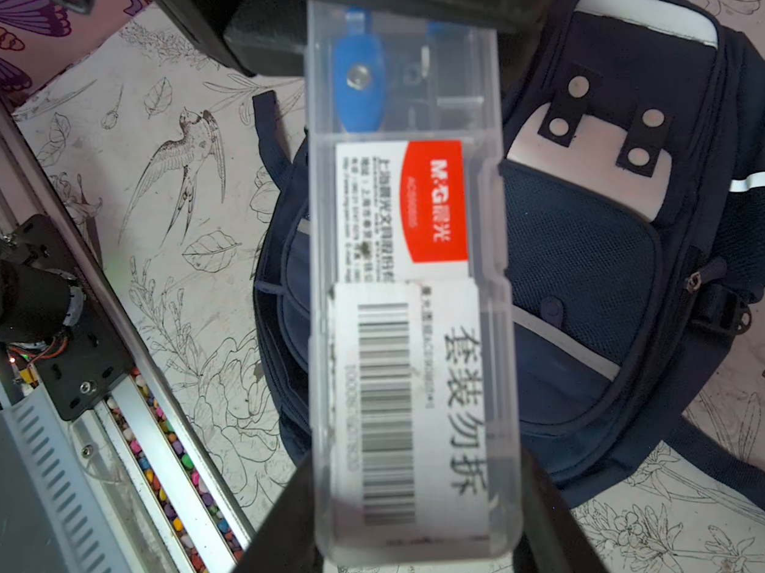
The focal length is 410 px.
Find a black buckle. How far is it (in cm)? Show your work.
Location: (719, 315)
Opposite edges: (716, 334), (729, 290)
Span in pixels = √((729 − 716)² + (334 − 290)²) = 46 px
True span ≈ 3.0 cm
Distance from the camera = focal length × true span ÷ span in pixels = 410 × 3.0 ÷ 46 = 26.7 cm
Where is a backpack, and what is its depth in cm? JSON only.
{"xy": [650, 109], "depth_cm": 30.7}
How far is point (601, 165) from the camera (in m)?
0.298
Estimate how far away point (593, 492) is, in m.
0.263
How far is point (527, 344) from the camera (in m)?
0.251
